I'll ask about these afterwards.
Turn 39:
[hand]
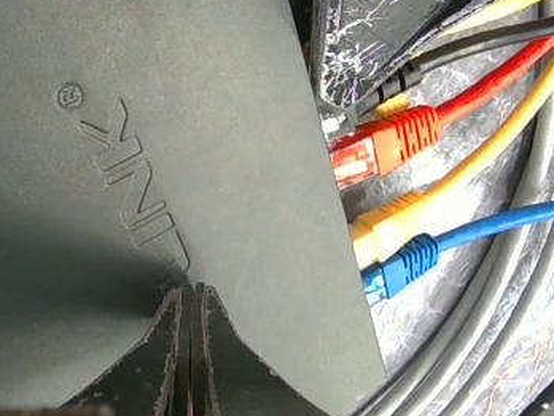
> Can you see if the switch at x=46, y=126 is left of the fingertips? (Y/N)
Y
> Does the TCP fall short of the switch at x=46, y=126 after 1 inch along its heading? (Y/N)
N
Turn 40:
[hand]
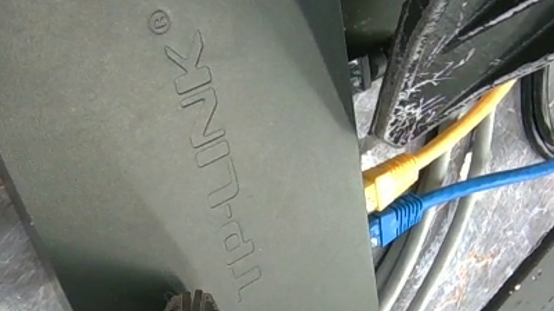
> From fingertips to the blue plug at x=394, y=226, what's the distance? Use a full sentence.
The gap from the gripper tips to the blue plug at x=394, y=226 is around 3.6 inches.
